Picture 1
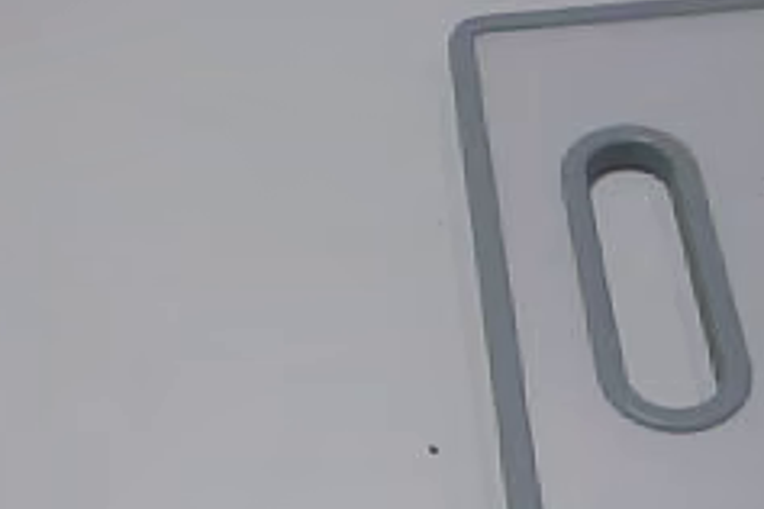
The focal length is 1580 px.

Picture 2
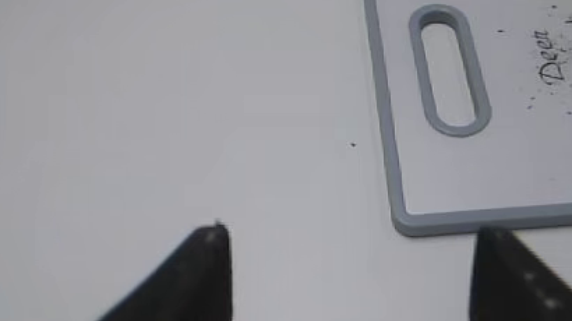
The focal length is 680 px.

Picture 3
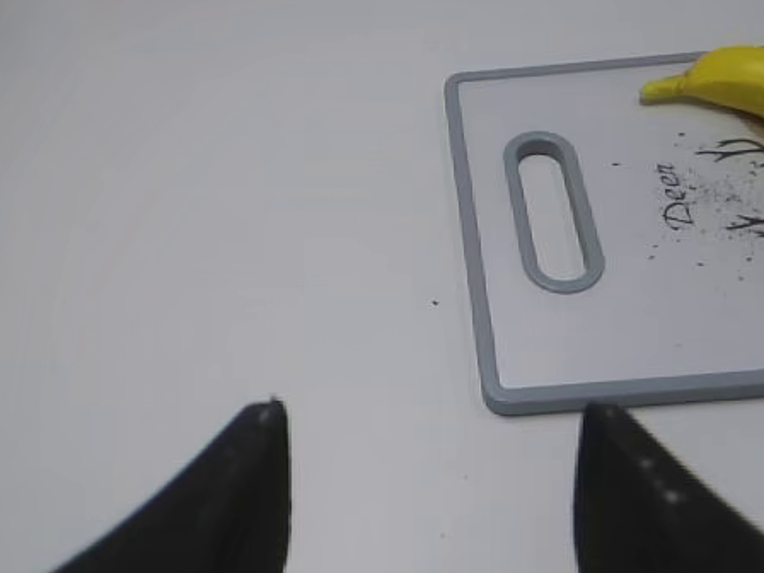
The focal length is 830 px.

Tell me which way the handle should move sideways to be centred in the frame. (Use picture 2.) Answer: Left
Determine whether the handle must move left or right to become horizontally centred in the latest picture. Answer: Left
